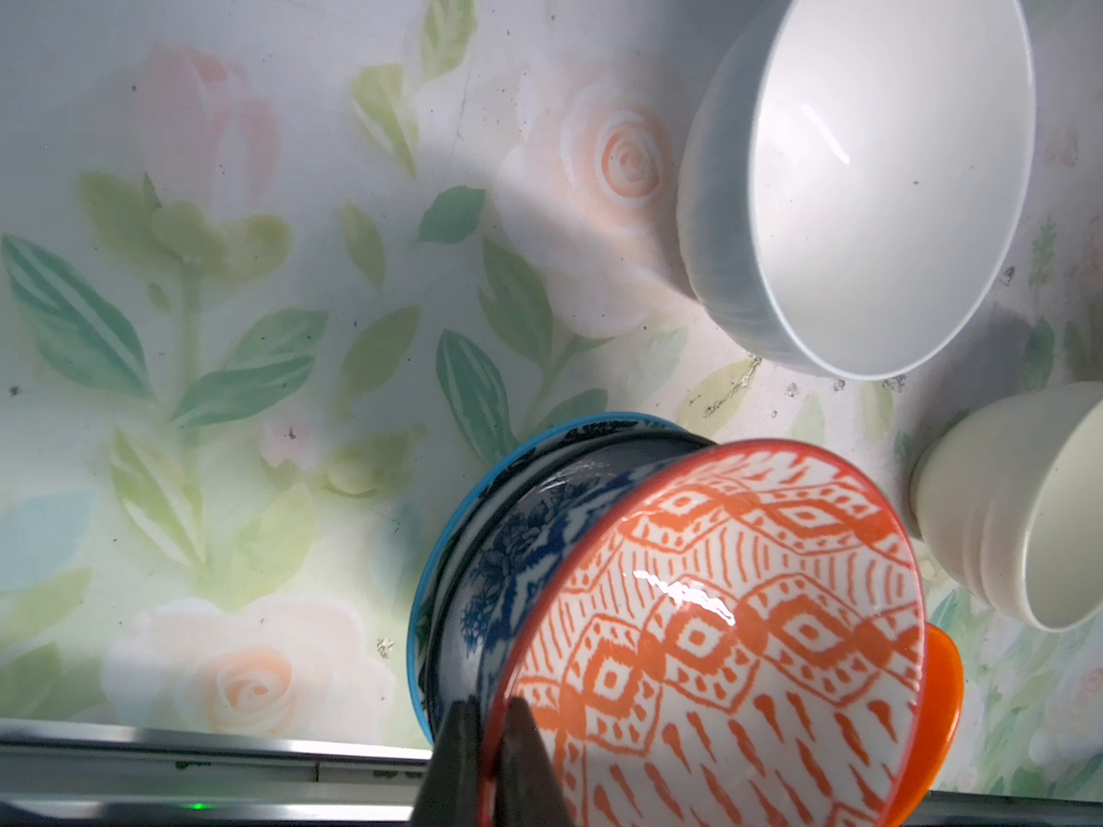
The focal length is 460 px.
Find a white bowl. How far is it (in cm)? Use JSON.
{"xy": [859, 153], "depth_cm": 18.0}
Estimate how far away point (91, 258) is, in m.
0.134
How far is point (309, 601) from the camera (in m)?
0.173
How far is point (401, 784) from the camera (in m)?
0.210
